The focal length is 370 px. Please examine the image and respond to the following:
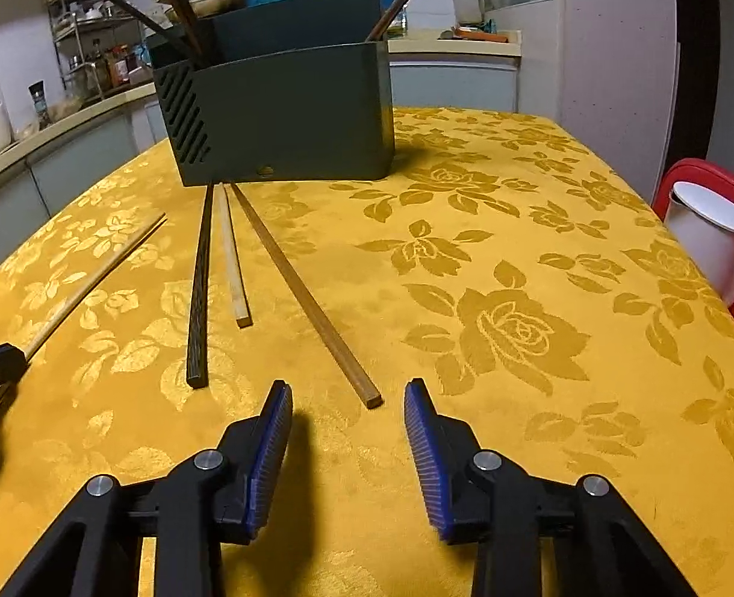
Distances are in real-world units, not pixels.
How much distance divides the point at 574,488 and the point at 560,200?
242 millimetres

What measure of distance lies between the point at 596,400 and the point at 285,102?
284 millimetres

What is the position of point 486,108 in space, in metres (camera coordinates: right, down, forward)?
(0.329, -0.514, 0.876)

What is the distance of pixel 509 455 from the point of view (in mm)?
112

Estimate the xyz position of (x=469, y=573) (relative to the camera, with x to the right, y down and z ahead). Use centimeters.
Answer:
(3.1, 8.0, 8.3)

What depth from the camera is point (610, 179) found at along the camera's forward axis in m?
0.289

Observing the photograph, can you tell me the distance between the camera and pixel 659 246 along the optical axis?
20.1cm

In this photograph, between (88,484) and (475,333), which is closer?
(88,484)

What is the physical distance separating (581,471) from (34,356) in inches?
11.24

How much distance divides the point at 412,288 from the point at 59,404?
19.1 centimetres

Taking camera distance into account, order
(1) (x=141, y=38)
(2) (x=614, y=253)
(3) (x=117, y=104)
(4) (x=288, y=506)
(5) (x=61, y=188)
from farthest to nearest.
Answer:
1. (1) (x=141, y=38)
2. (3) (x=117, y=104)
3. (5) (x=61, y=188)
4. (2) (x=614, y=253)
5. (4) (x=288, y=506)

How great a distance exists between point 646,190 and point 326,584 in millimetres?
985

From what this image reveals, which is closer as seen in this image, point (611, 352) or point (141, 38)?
point (611, 352)

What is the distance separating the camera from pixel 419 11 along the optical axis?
1.120 meters

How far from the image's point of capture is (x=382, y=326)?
164 mm

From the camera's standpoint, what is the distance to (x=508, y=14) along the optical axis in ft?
2.552

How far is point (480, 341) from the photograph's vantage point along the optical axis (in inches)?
6.04

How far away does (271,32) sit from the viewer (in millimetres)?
255

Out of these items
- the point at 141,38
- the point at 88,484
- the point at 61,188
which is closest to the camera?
the point at 88,484

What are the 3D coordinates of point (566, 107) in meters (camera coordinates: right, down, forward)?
(0.416, -0.392, 0.611)

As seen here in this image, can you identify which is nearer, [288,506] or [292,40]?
[288,506]

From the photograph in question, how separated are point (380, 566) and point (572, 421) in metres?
0.085

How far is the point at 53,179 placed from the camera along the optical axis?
0.667 metres
